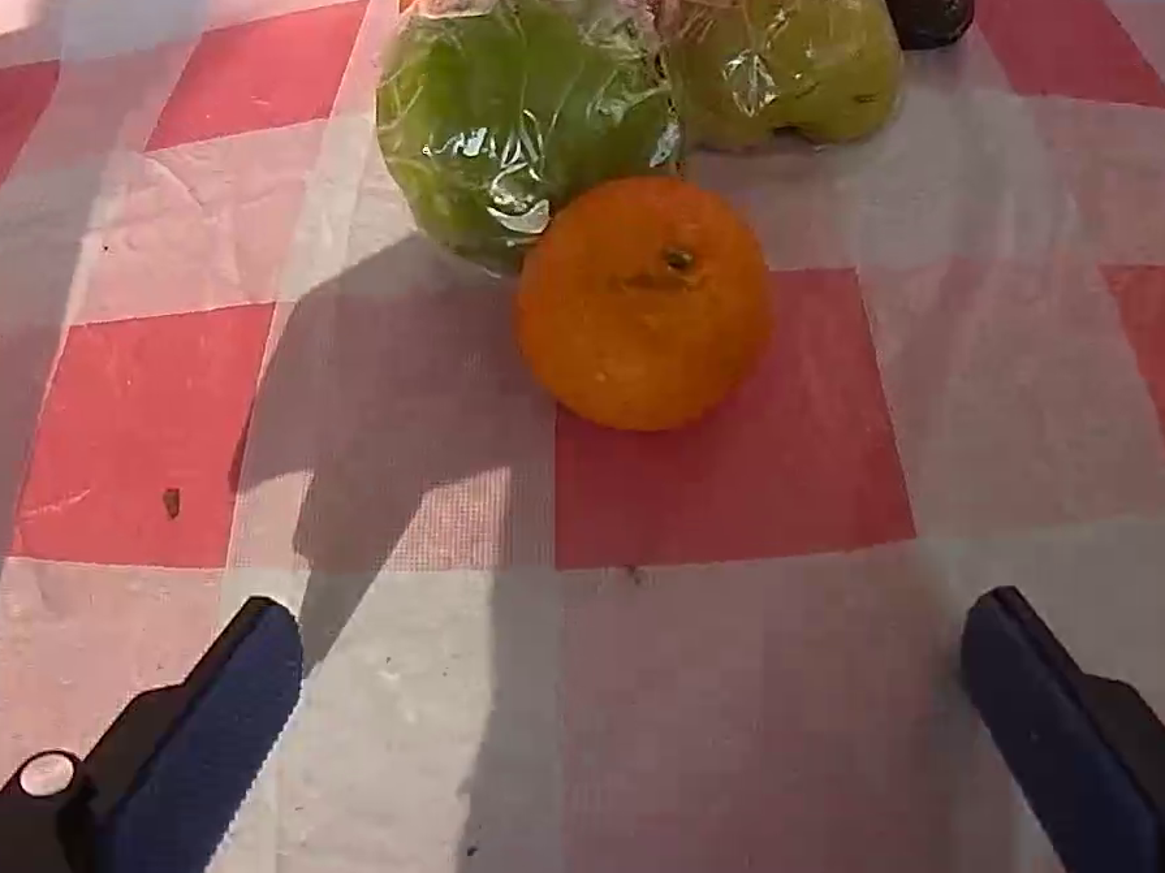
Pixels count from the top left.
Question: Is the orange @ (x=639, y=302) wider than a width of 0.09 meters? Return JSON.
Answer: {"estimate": false}

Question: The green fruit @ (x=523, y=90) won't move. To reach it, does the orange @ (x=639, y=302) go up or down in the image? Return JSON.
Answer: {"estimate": "up"}

